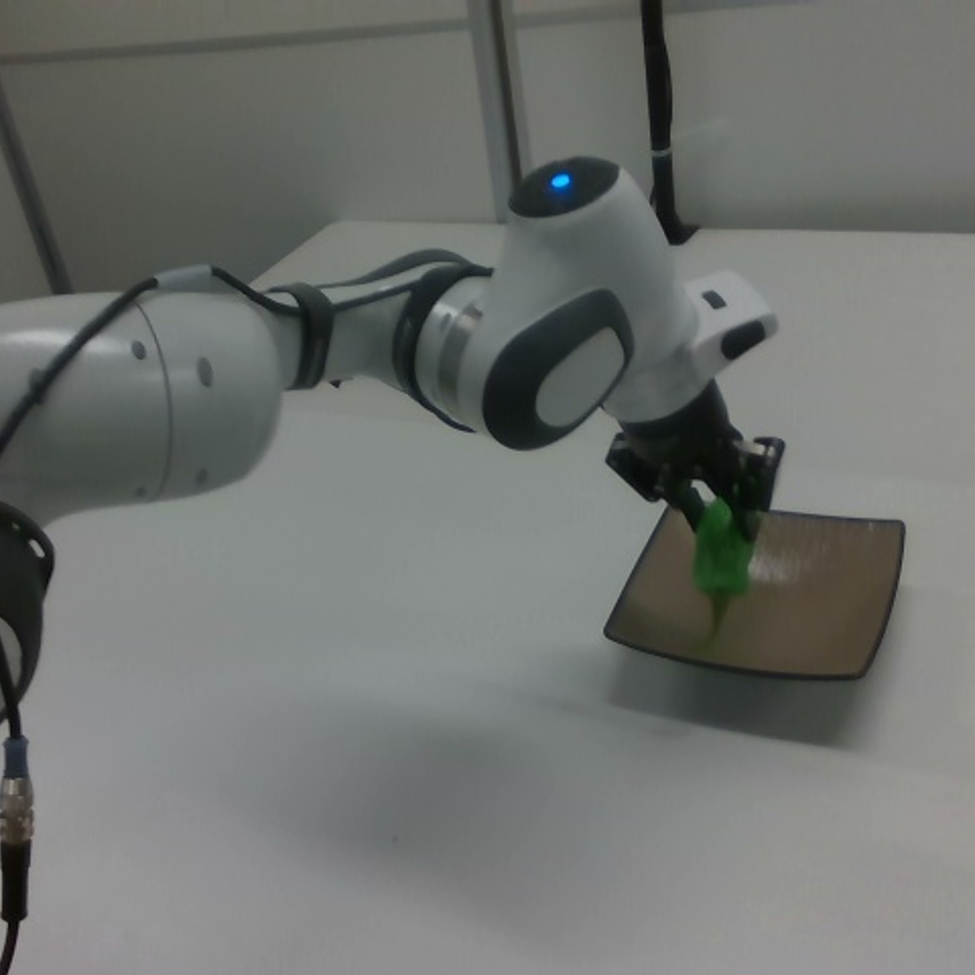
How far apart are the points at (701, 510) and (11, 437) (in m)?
0.598
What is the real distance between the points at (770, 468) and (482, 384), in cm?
26.0
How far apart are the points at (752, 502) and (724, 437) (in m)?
0.071
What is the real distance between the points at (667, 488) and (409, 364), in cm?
26.0
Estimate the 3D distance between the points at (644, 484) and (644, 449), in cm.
8.7
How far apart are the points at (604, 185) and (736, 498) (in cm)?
29.9
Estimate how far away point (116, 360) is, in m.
0.584
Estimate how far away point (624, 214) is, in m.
0.736
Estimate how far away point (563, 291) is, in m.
0.737
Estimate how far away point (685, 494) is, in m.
0.967
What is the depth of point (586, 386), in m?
0.751
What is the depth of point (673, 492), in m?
0.945
